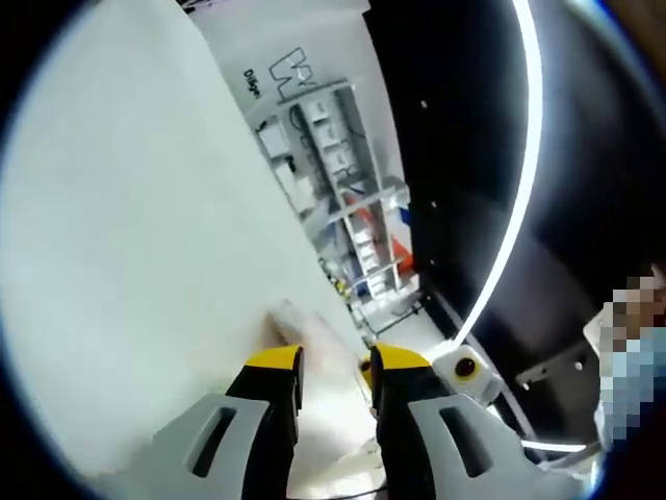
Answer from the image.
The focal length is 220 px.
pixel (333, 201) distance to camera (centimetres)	335.2
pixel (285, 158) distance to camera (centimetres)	277.4
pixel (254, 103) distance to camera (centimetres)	202.4
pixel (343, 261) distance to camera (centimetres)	437.3
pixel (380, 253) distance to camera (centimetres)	438.0
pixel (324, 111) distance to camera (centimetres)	210.5
